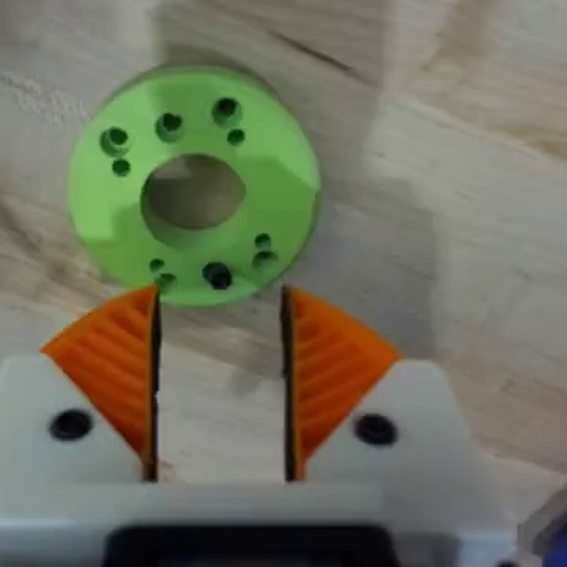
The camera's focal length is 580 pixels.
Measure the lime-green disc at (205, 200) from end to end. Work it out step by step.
Actual size ≈ 8.6 cm
Edges: (107, 102), (279, 274)
Apparent size = √((279 - 107)² + (274 - 102)²) = 243 px
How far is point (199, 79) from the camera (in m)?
0.180
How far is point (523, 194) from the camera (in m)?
0.219
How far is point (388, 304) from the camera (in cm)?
24.6
